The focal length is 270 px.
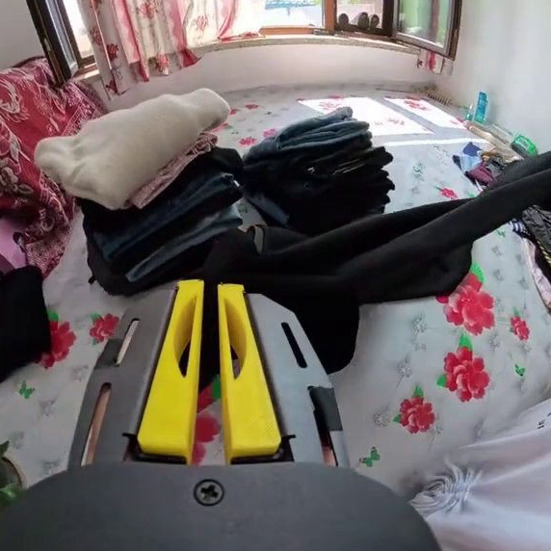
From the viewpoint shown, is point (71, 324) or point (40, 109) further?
point (40, 109)

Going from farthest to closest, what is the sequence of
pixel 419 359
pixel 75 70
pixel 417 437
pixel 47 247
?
pixel 75 70 → pixel 47 247 → pixel 419 359 → pixel 417 437

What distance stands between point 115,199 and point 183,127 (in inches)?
7.72

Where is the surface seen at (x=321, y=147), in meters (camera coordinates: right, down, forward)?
(0.130, -0.329, 0.669)

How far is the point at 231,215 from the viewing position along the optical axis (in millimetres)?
628

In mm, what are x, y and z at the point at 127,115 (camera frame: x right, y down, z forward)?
(-269, -317, 415)

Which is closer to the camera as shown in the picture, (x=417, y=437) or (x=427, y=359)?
(x=417, y=437)

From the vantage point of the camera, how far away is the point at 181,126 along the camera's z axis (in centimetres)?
45.7

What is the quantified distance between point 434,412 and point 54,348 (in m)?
0.906

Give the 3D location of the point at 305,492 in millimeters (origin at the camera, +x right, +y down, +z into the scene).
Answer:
(9, 46, 48)

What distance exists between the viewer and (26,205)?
0.592 metres

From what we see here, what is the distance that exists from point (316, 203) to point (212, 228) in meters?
0.276

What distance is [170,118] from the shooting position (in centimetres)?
44.0

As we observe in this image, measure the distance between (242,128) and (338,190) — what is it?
2.606 ft

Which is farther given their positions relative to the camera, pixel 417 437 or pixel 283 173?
pixel 283 173

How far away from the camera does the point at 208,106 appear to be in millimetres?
483

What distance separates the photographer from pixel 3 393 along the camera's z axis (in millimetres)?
416

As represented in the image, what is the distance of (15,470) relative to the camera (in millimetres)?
300

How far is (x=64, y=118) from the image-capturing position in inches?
34.48

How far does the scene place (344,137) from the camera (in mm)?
697

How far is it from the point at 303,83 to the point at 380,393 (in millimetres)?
2000

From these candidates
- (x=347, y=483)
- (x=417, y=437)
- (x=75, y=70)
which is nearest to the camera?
(x=347, y=483)

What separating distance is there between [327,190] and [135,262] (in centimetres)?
50.3
